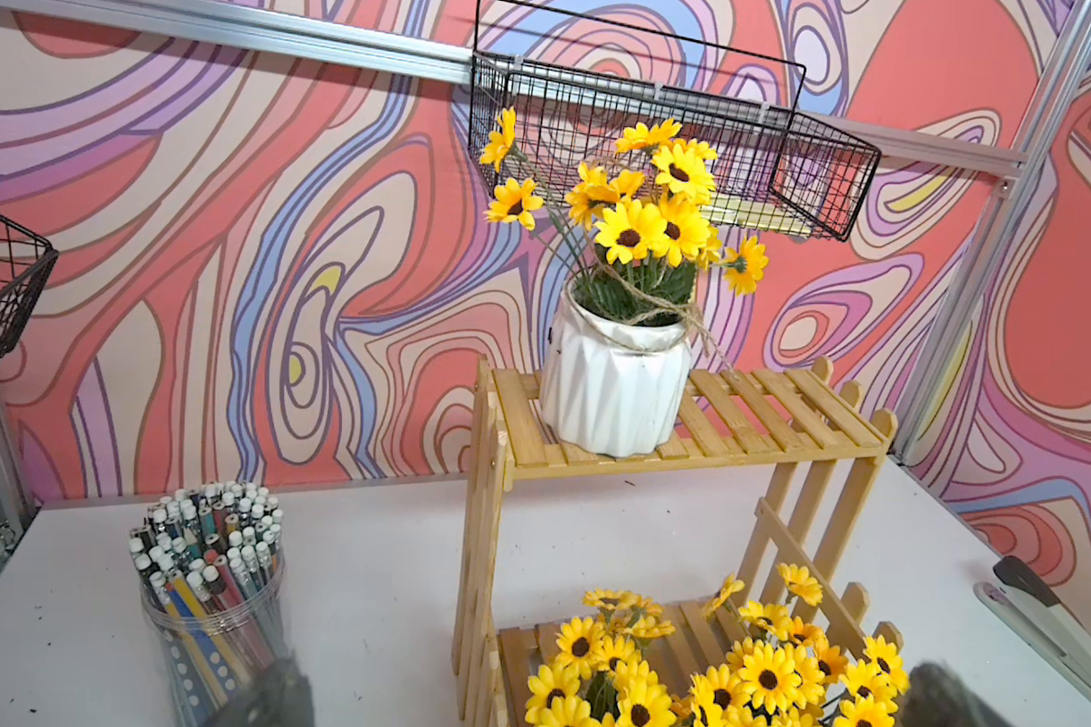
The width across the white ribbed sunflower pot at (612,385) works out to 8.5 centimetres.
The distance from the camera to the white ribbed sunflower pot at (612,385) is 34.3 centimetres.
